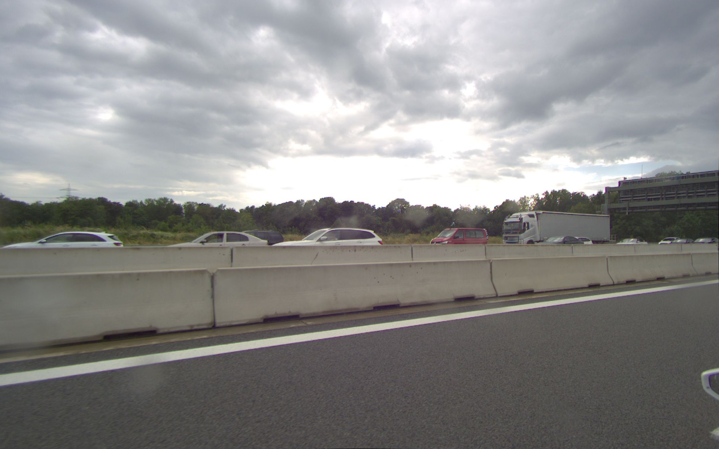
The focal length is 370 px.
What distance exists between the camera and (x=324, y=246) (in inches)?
442

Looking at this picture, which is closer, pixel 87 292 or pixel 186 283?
pixel 87 292

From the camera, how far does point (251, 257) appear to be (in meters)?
10.1

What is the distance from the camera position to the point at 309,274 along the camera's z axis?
6270 mm

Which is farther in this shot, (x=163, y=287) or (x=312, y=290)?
(x=312, y=290)

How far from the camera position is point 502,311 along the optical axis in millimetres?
6871

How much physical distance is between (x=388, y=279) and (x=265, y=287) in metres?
2.39

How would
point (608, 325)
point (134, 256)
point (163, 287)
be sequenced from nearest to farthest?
1. point (163, 287)
2. point (608, 325)
3. point (134, 256)

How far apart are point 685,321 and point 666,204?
68285mm

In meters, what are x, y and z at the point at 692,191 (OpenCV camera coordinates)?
(50.93, -5.33, 56.86)

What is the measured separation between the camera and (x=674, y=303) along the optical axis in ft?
25.0

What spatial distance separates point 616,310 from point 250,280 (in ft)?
21.6

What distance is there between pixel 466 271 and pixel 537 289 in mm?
2301

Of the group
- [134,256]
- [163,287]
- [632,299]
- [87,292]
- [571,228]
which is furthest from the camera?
[571,228]

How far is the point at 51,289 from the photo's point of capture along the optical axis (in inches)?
178

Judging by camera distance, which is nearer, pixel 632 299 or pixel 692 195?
pixel 632 299

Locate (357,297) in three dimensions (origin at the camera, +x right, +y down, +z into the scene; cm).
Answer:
(-9, 122, 667)

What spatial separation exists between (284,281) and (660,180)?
2846 inches

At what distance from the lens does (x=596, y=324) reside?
575 centimetres

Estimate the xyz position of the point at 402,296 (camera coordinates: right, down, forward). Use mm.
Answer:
(770, 1280, 7086)

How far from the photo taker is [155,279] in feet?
16.8

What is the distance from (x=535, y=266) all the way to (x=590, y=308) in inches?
98.8

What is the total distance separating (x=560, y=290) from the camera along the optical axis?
8.83 m
